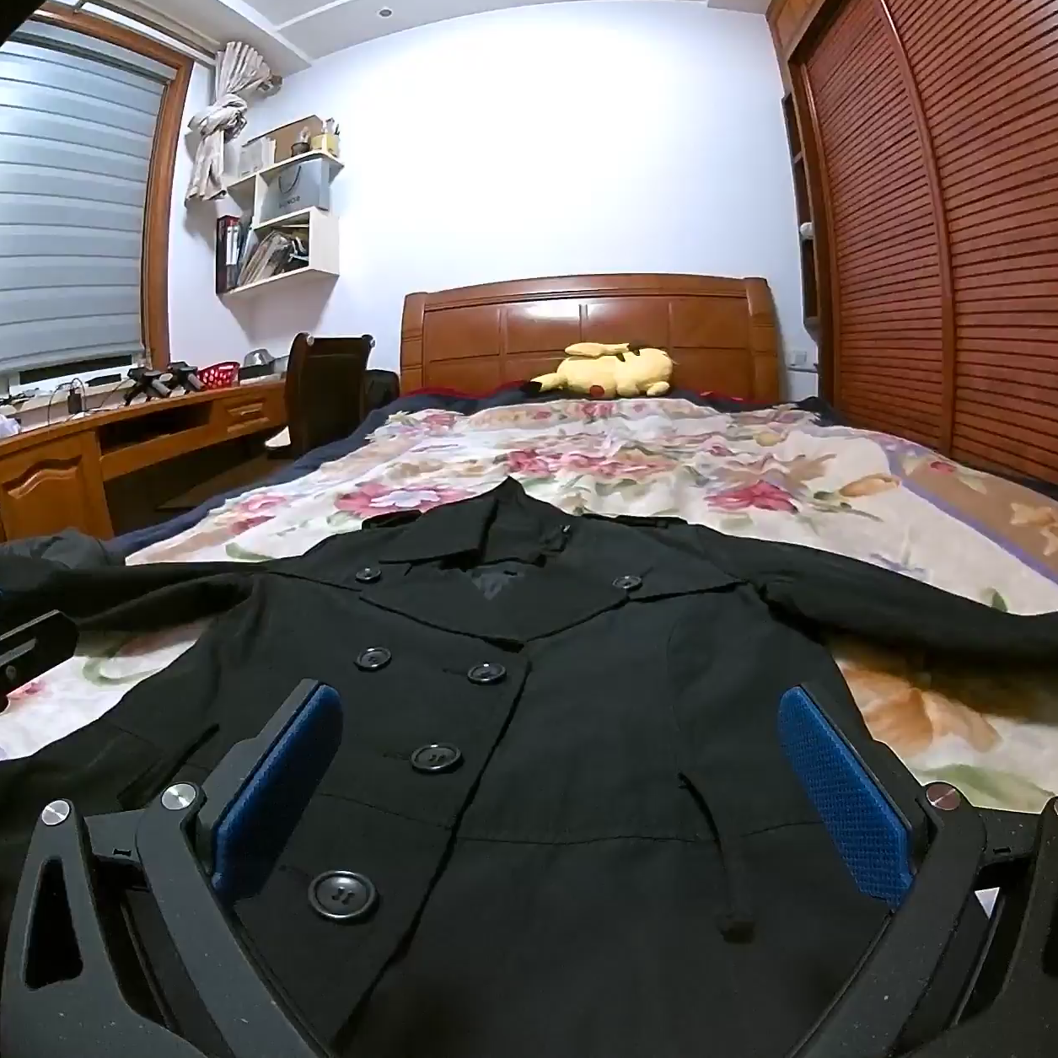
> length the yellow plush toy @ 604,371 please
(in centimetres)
Around 33.7 centimetres
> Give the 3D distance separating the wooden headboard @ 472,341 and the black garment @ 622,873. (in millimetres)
Around 1775 millimetres
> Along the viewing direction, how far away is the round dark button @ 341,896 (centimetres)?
Around 13.5 centimetres
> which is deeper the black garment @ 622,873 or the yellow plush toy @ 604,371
The yellow plush toy
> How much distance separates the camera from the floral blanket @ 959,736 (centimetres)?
Around 20.3 centimetres
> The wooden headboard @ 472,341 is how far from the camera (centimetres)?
Around 173.2 centimetres
